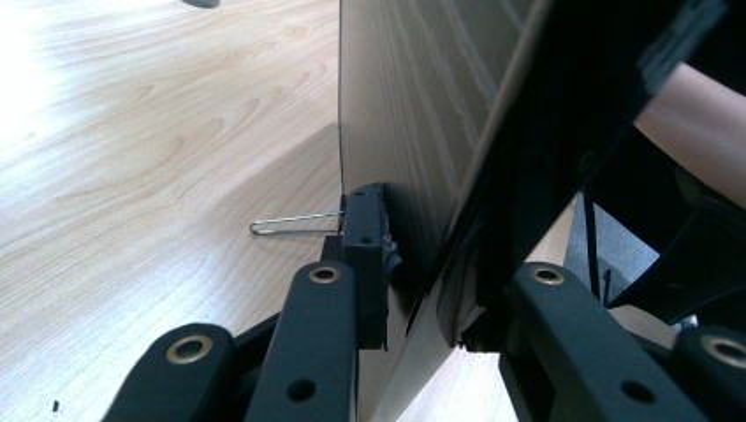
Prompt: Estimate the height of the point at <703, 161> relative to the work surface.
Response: About 13.1 cm

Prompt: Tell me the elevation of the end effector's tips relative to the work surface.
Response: About 17.3 cm

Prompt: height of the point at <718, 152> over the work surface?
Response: About 14.4 cm

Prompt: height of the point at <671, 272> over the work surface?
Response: About 2.9 cm

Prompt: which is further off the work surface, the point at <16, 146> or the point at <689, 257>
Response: The point at <689, 257>

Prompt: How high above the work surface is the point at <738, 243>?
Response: About 9.8 cm

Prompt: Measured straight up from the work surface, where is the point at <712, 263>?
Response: About 6.6 cm

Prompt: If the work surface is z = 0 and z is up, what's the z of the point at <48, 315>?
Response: About 0.0 cm

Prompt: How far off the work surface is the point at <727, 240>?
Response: About 9.4 cm

